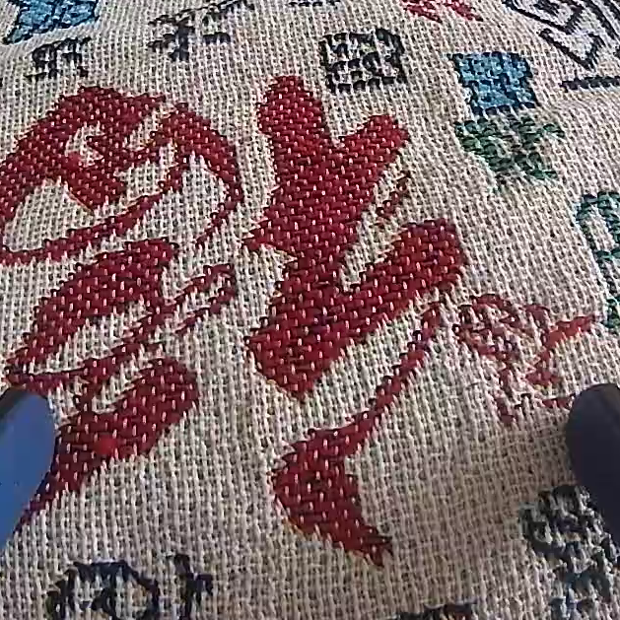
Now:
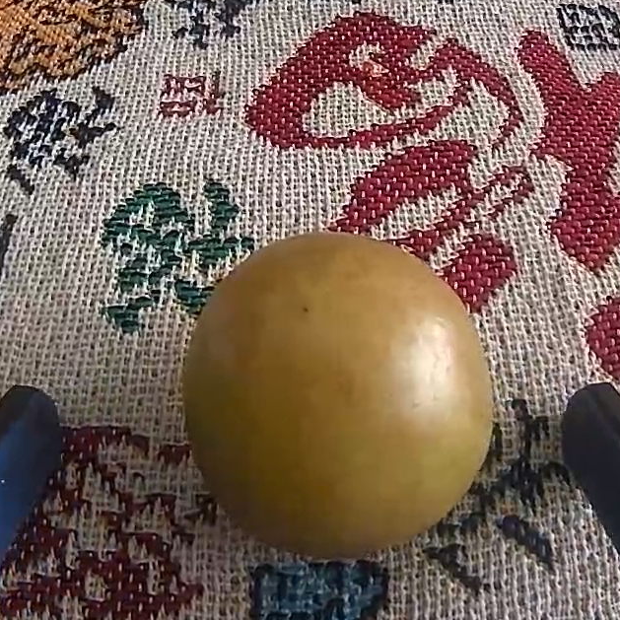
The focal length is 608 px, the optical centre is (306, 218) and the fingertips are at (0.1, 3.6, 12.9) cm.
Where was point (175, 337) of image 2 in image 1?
out of view
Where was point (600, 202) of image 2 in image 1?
[323, 301]
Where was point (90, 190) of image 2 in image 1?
out of view
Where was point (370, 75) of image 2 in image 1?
[81, 165]
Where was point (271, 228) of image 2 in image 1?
out of view
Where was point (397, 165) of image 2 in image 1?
[86, 278]
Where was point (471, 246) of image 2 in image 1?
[150, 374]
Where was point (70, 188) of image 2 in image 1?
out of view
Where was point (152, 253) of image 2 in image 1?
out of view
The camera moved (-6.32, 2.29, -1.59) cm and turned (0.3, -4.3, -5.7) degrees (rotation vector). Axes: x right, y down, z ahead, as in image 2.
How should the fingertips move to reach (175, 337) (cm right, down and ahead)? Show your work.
Match in image 1: out of view, so can't triangulate
Depth ~ 12.2 cm
Right of the camera = (x - centre x) * depth / focal length = (175 - 306) * 12.2 / 608 = -2.6 cm
Down from the camera = (y - centre y) * depth / focal length = (337 - 218) * 12.2 / 608 = 2.4 cm
Offset = (right, down, depth) - fingertips = (-2.6, 2.4, 12.2) - (0.1, 3.6, 12.9) = (-2.7, -1.2, -0.7) cm
Between the fingers? maybe
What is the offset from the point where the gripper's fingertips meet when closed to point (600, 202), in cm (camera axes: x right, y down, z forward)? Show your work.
Match in image 1: (323, 301)
Lens distortion: too large to triangulate
Depth ~ 14.0 cm
Right of the camera ~ 7.4 cm
Down from the camera ~ -0.4 cm
Offset = (right, down, depth) - fingertips = (7.4, -0.4, 14.0) - (0.1, 3.6, 12.9) = (7.3, -4.0, 1.1) cm
Between the fingers? no
